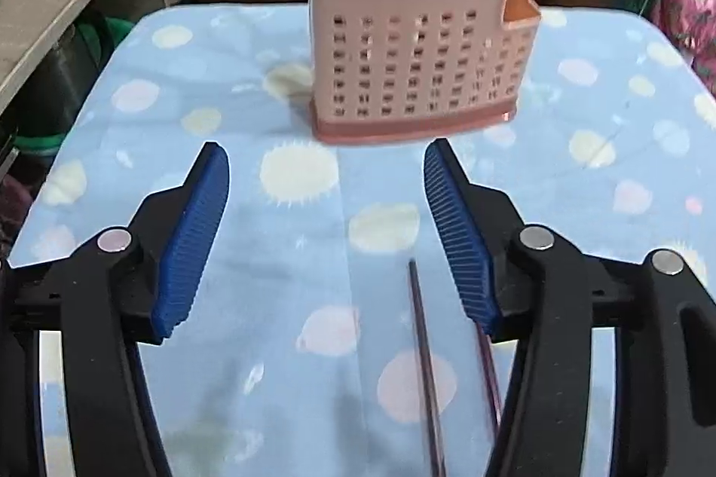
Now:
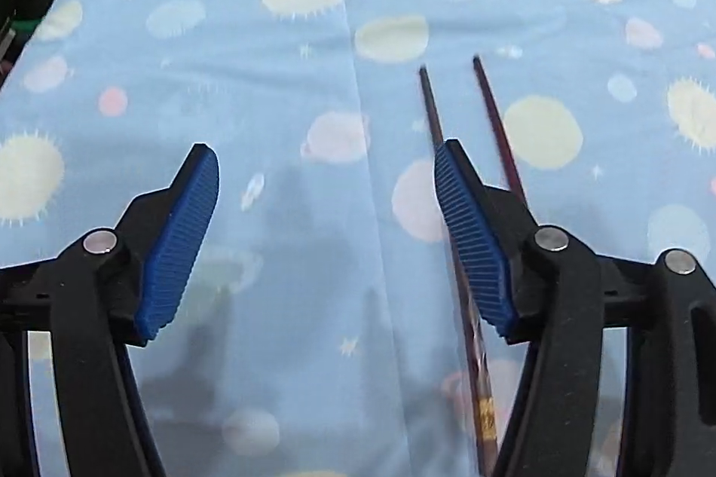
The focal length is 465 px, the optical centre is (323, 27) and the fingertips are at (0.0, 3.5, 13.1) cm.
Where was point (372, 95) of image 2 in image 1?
[363, 288]
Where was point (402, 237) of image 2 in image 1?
[385, 421]
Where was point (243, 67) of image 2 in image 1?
[243, 256]
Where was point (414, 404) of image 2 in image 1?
out of view
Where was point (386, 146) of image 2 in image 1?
[374, 339]
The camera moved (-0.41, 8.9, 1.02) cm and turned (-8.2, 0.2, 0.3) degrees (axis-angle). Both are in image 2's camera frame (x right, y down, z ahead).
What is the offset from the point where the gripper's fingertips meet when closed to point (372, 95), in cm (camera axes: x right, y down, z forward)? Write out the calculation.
In image 1: (363, 288)
Lens distortion: too large to triangulate
Estimated depth ≈ 27.8 cm
Right of the camera = (x − centre x) × depth ÷ focal length = (372 − 323) × 27.8 ÷ 465 = 2.9 cm
Down from the camera = (y − centre y) × depth ÷ focal length = (95 − 27) × 27.8 ÷ 465 = 4.1 cm
From the fingertips = (right, down, depth) − fingertips = (2.9, 4.1, 27.8) − (0.0, 3.5, 13.1) = (2.9, 0.6, 14.7) cm
If I closed now, would that point be between the fingertips? no
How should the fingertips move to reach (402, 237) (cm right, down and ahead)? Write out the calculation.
In image 1: (385, 421)
Lens distortion: too large to triangulate
Estimated depth ≈ 21.0 cm
Right of the camera ≈ 3.9 cm
Down from the camera ≈ 10.4 cm
From the fingertips = (right, down, depth) − fingertips = (3.9, 10.4, 21.0) − (0.0, 3.5, 13.1) = (3.9, 6.9, 7.9) cm
If I closed now, would that point be between the fingertips? no
